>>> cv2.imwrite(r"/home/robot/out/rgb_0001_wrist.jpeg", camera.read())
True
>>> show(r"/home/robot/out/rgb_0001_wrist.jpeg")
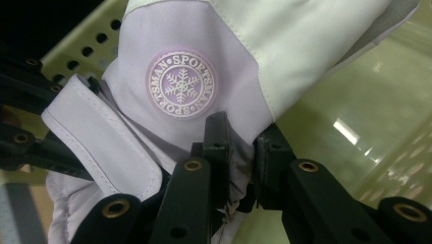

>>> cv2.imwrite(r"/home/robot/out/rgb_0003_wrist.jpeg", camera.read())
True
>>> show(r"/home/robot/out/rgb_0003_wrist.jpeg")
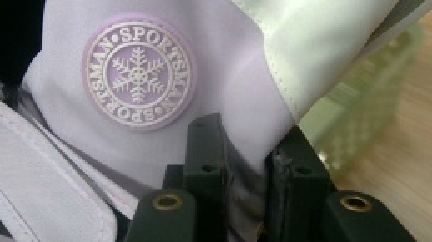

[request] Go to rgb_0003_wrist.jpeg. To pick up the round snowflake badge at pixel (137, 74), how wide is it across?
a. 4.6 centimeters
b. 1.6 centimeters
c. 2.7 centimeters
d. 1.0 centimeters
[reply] c
